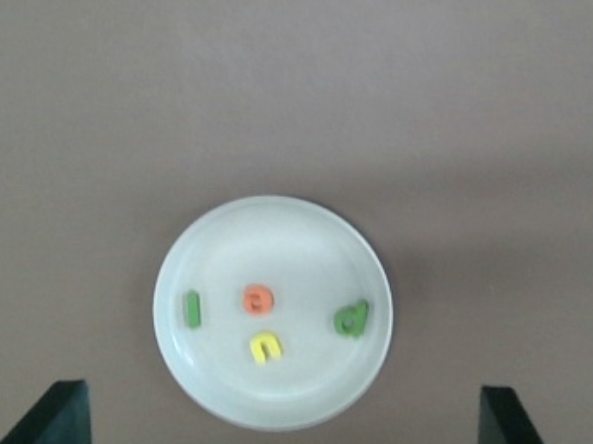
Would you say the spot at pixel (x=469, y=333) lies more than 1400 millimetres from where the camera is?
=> no
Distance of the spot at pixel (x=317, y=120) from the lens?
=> 552 millimetres
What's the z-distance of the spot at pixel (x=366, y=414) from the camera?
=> 593 millimetres
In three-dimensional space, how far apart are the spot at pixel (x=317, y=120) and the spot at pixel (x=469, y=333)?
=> 225 millimetres
